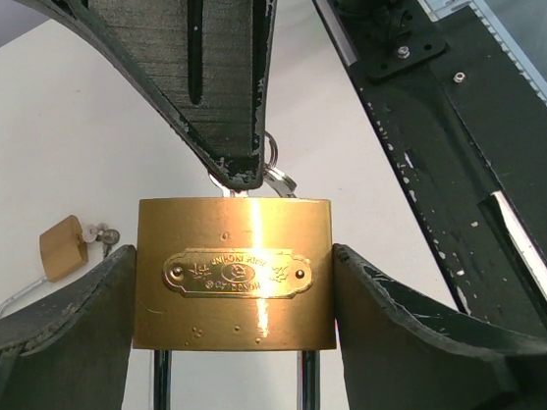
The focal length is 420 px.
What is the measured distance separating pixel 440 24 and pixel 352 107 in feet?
0.368

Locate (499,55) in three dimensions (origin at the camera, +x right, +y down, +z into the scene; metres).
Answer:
(0.191, -0.127, 0.372)

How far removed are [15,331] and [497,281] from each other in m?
0.312

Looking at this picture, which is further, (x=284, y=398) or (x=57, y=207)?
(x=57, y=207)

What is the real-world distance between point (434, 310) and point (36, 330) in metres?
0.079

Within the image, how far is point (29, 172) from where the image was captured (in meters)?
0.490

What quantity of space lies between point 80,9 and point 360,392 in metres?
0.130

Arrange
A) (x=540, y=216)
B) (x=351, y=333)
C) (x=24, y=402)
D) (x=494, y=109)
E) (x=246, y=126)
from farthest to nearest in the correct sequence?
1. (x=494, y=109)
2. (x=540, y=216)
3. (x=246, y=126)
4. (x=351, y=333)
5. (x=24, y=402)

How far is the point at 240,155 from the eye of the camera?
146 mm

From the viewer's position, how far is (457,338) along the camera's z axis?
7.1 centimetres

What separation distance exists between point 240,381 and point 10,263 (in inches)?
11.75

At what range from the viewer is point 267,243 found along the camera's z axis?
0.458ft

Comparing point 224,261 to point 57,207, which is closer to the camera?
point 224,261

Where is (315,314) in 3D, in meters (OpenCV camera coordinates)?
(0.013, 0.035, 0.138)

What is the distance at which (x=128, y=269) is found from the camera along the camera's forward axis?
121mm

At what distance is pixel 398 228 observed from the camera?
0.342m

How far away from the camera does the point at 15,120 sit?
0.536 metres

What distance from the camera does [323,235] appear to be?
14.5cm

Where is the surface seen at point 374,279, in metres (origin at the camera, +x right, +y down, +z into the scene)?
(0.025, 0.019, 0.110)

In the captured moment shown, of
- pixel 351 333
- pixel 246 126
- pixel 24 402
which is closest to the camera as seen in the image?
pixel 24 402

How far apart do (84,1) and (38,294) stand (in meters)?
0.388

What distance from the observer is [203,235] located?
5.46 inches

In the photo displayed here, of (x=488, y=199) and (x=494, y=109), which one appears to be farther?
(x=494, y=109)
